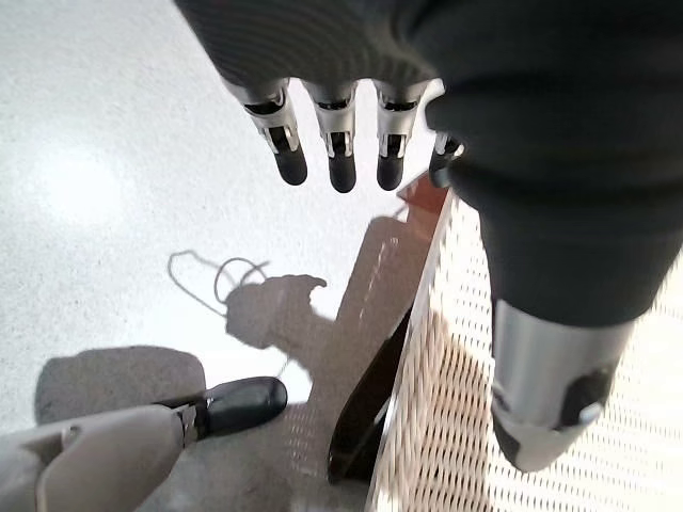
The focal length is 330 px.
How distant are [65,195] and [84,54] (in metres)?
0.223

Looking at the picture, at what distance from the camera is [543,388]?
0.248 feet

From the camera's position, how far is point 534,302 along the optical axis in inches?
2.57

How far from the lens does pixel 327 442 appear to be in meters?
0.517

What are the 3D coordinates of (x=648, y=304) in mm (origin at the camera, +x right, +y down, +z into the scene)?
(54, 5, 61)

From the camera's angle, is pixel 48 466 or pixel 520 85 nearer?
pixel 520 85

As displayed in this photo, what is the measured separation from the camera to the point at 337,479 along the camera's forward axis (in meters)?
0.501

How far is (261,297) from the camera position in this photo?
52.1 cm

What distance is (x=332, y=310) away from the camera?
0.547m

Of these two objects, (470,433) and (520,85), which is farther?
(470,433)

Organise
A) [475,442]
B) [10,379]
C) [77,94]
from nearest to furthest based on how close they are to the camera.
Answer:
1. [475,442]
2. [10,379]
3. [77,94]

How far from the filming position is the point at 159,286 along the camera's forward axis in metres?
0.484

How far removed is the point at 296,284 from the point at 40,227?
353 mm

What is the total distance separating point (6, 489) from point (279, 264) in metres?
0.385

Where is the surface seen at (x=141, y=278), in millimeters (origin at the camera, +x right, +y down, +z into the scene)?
(-296, 4, 478)

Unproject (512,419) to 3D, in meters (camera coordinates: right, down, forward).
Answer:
(0.042, 0.037, 0.087)

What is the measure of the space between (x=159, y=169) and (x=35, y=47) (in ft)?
0.820

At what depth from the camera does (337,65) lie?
0.075 meters

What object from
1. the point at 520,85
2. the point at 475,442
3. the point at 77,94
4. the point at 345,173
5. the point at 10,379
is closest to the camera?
the point at 520,85

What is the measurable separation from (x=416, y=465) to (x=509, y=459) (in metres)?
0.138

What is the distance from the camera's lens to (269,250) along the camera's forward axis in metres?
0.533

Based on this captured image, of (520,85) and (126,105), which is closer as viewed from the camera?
(520,85)

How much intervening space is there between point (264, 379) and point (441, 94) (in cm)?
49.8
